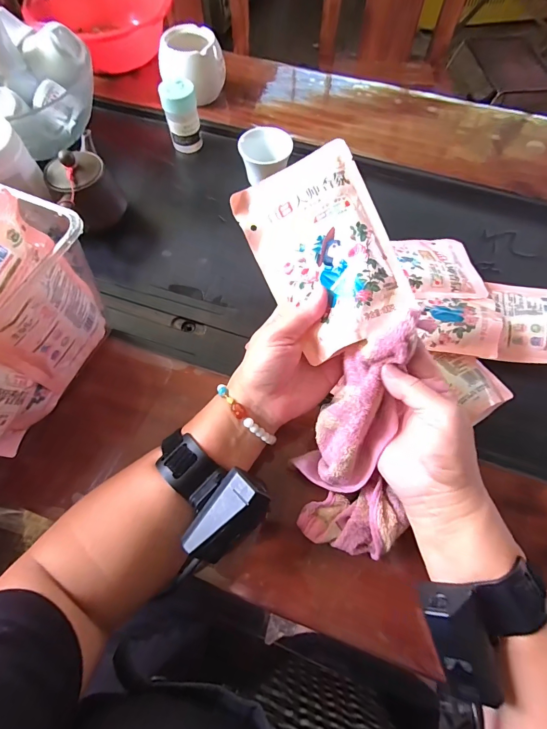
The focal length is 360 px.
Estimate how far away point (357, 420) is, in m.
0.277
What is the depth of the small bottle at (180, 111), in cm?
52.9
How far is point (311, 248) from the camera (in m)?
0.289
